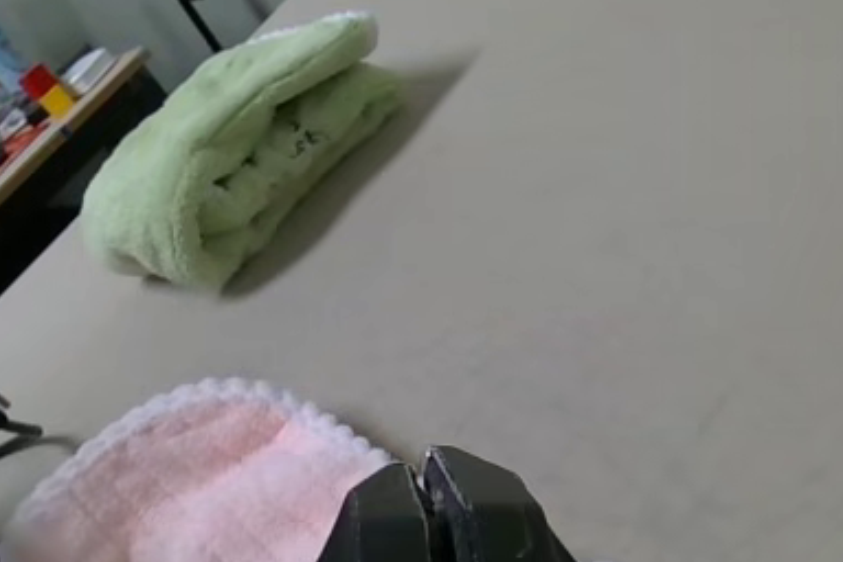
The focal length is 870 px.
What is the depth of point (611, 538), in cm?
19.3
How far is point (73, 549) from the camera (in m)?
0.279
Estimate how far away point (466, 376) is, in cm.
26.5
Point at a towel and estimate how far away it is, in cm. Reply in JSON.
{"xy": [200, 185], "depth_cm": 38.1}
